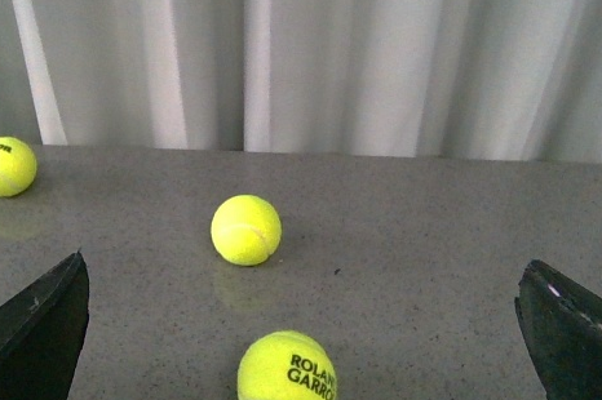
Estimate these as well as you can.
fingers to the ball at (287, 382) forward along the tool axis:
14 cm
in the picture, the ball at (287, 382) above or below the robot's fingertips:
below
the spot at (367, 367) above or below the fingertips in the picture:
below
